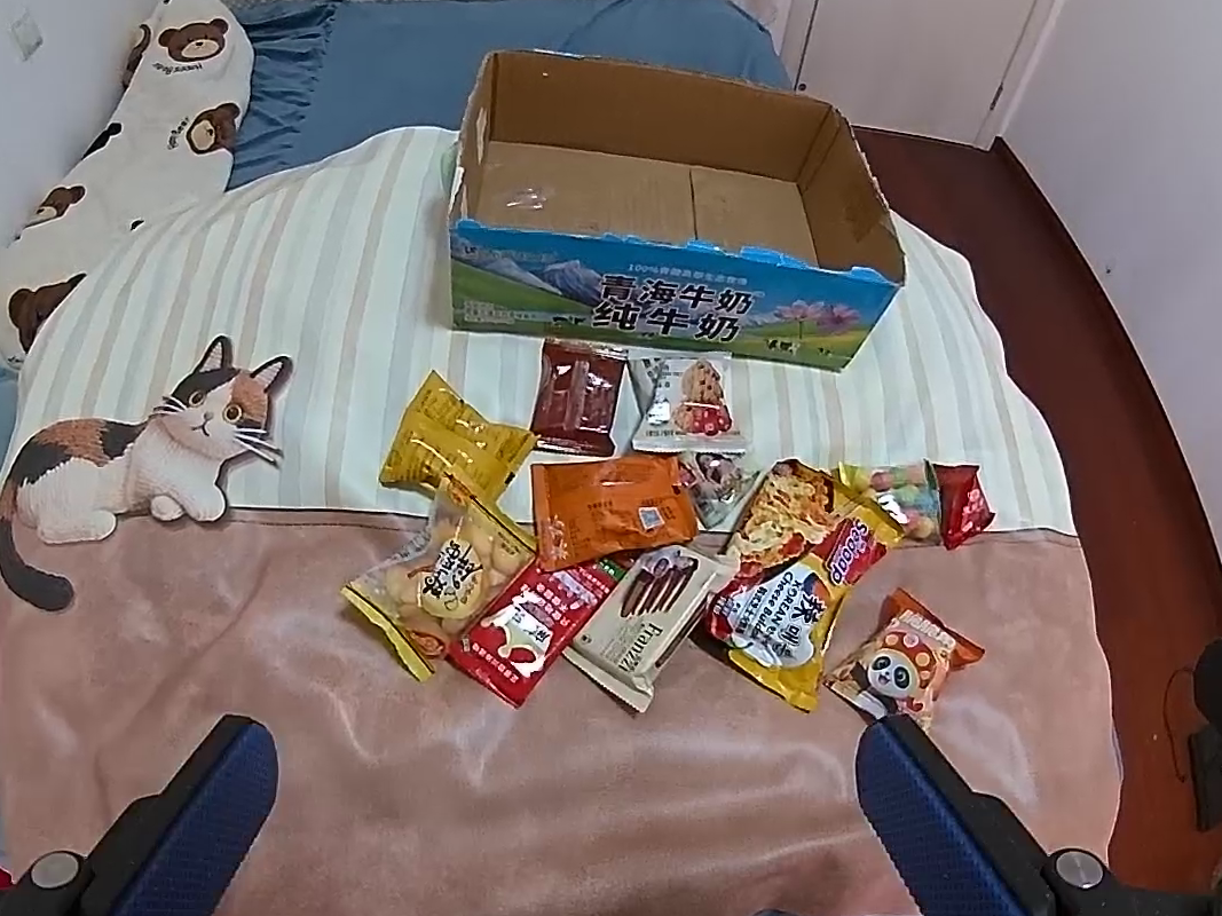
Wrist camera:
[request] Which side of the red packet @ (x=528, y=636) is the bear-print bolster @ (x=127, y=172) on in the image, left or right?
[reply] left
[request] Looking from the bear-print bolster @ (x=127, y=172) in the image, is the calico cat @ (x=139, y=458) up or down?
[reply] down
[request] Compared with the red packet @ (x=528, y=636), is the calico cat @ (x=139, y=458) further right or left in the photo?
[reply] left
[request] Does the red packet @ (x=528, y=636) lie farther from the camera than the bear-print bolster @ (x=127, y=172), or closer to it?
[reply] closer
[request] Is the red packet @ (x=528, y=636) less than 4 in in width? Yes or no?
[reply] yes
[request] Using the bear-print bolster @ (x=127, y=172) as the origin, is the red packet @ (x=528, y=636) up or down along the image's vertical axis?
[reply] down
